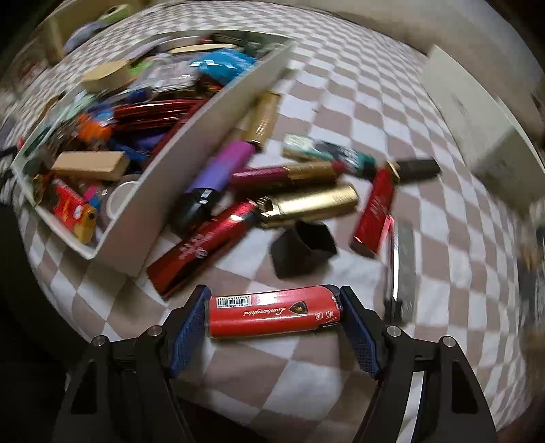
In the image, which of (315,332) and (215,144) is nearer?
(315,332)

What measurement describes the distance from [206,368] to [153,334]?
48 millimetres

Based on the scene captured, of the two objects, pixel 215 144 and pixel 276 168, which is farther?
pixel 215 144

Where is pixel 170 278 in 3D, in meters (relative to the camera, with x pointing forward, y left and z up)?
(0.108, 0.059, -0.025)

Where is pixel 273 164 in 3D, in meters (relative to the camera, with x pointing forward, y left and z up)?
(0.156, 0.001, 0.054)

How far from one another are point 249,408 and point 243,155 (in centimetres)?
17.0

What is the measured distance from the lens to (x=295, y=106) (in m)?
0.184

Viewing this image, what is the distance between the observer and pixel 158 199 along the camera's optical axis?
0.110 metres

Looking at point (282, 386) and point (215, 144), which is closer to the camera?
point (282, 386)

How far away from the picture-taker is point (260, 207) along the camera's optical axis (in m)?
0.133

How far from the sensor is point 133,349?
2.48 inches

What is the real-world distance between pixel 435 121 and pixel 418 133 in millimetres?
100

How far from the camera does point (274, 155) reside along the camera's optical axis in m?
0.159

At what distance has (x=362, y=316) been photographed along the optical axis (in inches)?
3.29

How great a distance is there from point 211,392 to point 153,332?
59mm

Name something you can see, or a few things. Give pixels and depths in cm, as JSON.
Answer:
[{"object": "red lighter", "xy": [273, 315], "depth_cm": 9.8}, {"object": "gold lighter", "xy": [306, 207], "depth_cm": 13.6}, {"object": "black cap", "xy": [302, 248], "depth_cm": 10.5}, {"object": "container", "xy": [190, 160], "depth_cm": 12.5}, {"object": "metal strip", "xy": [403, 265], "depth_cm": 12.6}]

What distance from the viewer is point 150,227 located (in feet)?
0.368

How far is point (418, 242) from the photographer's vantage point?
0.144 metres
